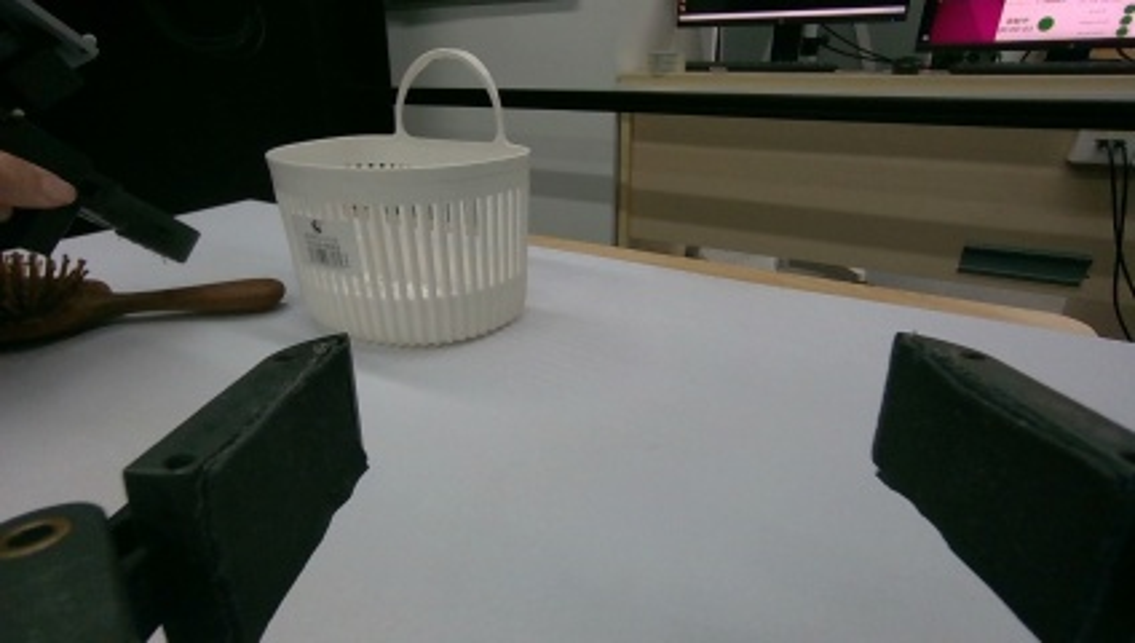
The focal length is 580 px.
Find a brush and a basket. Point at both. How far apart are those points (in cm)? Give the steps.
Brush: pixel (148, 296), depth ≈ 36.3 cm
Basket: pixel (402, 242), depth ≈ 30.0 cm
Gap in the image plane ≈ 18.0 cm
Depth gap = 36.3 - 30.0 = 6.3 cm
Distance = sqrt(gap in the image plane^2 + depth gap^2) = sqrt(18.0^2 + 6.3^2) = 19.1 cm
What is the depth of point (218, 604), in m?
0.06
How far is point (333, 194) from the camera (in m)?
0.29
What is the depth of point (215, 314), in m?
0.38
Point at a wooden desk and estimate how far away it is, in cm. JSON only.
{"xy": [868, 162], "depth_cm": 125.6}
